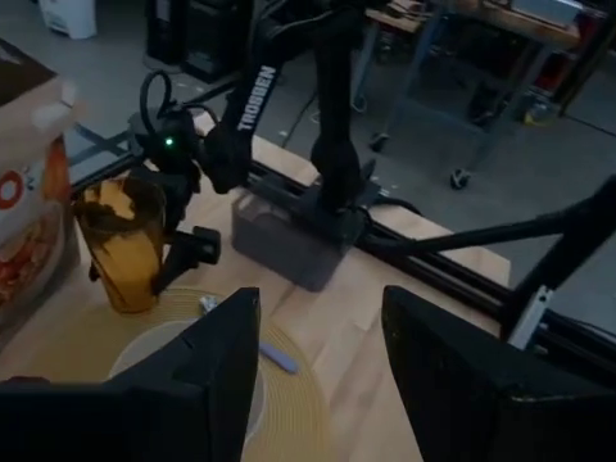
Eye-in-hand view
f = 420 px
Q: What's the distance from my viewpoint to the surface at (x=229, y=420)?
A: approx. 0.07 meters
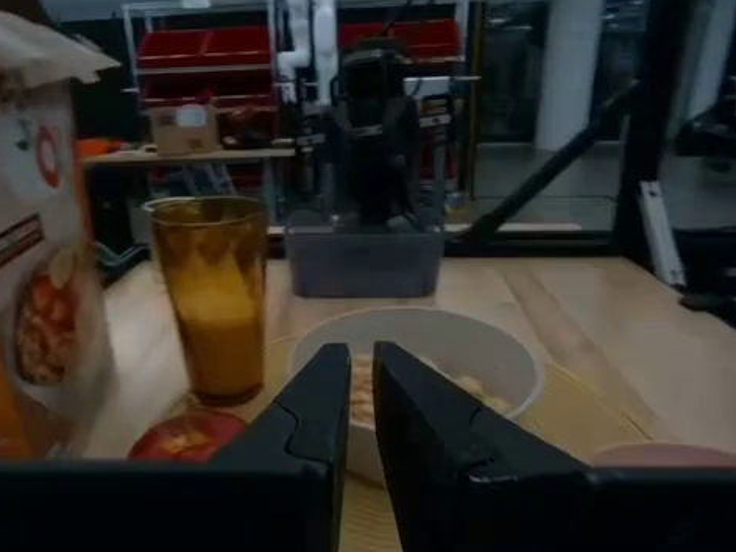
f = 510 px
Q: What's the distance from my viewpoint to the surface at (x=437, y=467)?
A: approx. 0.07 meters
